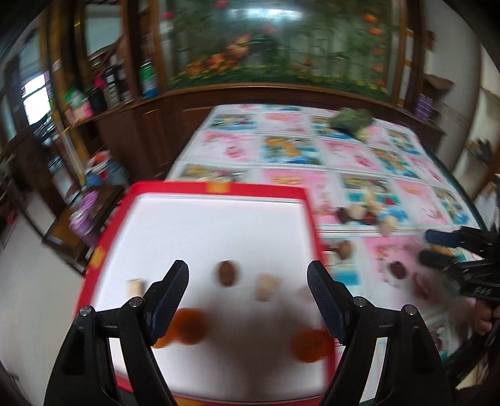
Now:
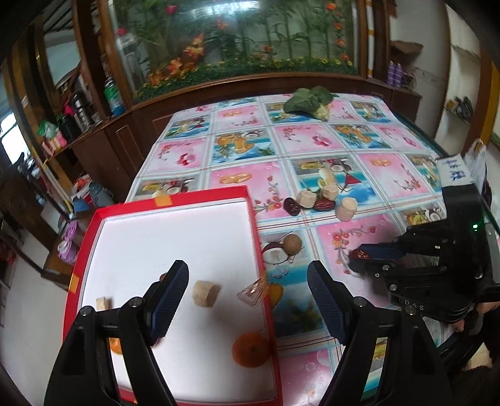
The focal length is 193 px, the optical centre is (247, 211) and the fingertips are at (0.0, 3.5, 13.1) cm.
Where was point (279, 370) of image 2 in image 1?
[335, 365]
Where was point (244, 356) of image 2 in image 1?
[306, 351]
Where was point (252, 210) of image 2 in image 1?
[310, 213]
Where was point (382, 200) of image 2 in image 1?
[412, 224]
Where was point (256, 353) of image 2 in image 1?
[320, 348]
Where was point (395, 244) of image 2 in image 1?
[424, 263]
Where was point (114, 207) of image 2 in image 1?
[156, 184]
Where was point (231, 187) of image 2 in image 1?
[290, 187]
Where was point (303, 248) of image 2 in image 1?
[351, 255]
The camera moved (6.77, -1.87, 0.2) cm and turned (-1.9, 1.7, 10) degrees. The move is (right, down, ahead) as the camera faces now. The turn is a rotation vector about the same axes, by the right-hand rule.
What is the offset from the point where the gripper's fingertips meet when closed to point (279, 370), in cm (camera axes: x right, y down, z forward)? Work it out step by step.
Same point in image 1: (335, 365)
Lens distortion: too large to triangulate
Estimated depth ≈ 12.0 cm
Right of the camera ≈ 2.6 cm
Down from the camera ≈ 13.5 cm
From the fingertips = (right, down, depth) - fingertips = (2.6, 13.5, 12.0) - (0.0, 3.5, 13.1) = (2.6, 10.0, -1.1) cm
Would closing now pinch that exact spot? no
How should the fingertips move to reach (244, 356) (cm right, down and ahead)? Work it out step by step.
Same point in image 1: (306, 351)
Lens distortion: too large to triangulate
Estimated depth ≈ 12.5 cm
Right of the camera ≈ -0.3 cm
Down from the camera ≈ 11.9 cm
From the fingertips = (right, down, depth) - fingertips = (-0.3, 11.9, 12.5) - (0.0, 3.5, 13.1) = (-0.3, 8.4, -0.6) cm
Would closing now pinch that exact spot? no
